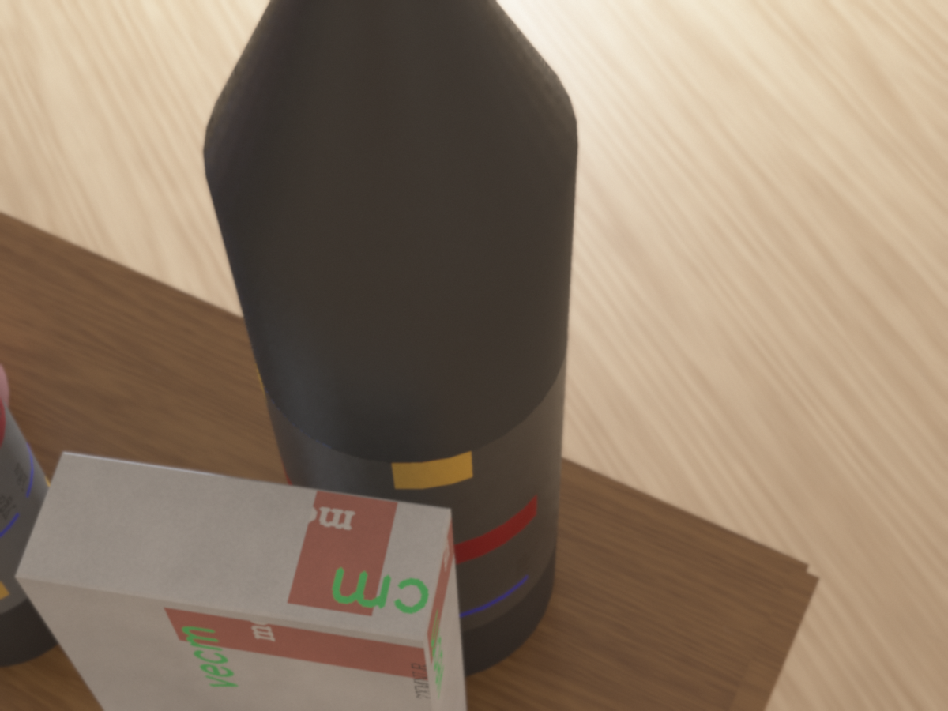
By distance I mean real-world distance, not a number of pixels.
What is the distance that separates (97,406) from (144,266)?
687 millimetres

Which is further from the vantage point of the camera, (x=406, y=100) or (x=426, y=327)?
(x=426, y=327)

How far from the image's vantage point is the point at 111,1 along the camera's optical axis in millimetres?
1425

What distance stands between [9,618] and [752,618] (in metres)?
0.258

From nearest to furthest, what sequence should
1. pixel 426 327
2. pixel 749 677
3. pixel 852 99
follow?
pixel 426 327 → pixel 749 677 → pixel 852 99

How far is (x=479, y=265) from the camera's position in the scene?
31.6 centimetres

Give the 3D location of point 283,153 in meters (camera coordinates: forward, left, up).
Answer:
(0.306, 0.041, 0.043)

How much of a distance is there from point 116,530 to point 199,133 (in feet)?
3.341

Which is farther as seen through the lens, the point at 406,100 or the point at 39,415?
the point at 39,415

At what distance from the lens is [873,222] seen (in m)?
1.249

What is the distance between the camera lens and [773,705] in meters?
1.011

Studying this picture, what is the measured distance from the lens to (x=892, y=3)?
1398 mm

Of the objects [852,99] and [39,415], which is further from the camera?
[852,99]

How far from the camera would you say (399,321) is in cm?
32.5

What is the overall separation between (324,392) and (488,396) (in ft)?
0.135

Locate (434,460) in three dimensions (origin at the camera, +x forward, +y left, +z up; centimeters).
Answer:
(37.8, 1.0, -2.7)

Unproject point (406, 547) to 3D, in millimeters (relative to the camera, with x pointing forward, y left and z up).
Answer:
(346, 16, -46)

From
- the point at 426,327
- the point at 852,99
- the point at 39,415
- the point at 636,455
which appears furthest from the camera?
the point at 852,99

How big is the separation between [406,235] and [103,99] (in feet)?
3.663

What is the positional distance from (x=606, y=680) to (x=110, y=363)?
0.777 feet

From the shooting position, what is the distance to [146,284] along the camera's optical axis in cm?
60.7

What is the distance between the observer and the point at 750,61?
136.0 centimetres

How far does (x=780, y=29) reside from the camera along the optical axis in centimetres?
138.2
